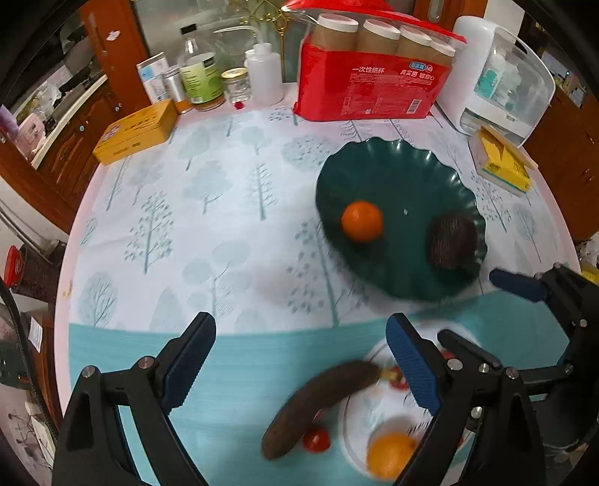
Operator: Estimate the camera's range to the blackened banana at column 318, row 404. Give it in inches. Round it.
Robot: From where the picture was taken, the blackened banana at column 318, row 404 is about 7 in away.
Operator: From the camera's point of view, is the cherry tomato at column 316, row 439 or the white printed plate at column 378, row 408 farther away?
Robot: For the white printed plate at column 378, row 408 versus the cherry tomato at column 316, row 439, the deeper object is the white printed plate.
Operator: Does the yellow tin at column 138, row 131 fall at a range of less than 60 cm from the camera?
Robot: yes
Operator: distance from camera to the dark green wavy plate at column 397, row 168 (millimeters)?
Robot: The dark green wavy plate at column 397, row 168 lies at roughly 296 mm from the camera.
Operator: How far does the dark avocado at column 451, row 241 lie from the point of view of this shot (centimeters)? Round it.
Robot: The dark avocado at column 451, row 241 sits 20 cm from the camera.
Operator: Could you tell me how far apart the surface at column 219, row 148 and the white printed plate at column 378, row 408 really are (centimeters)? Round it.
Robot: From the surface at column 219, row 148 to the white printed plate at column 378, row 408 it is 41 cm.
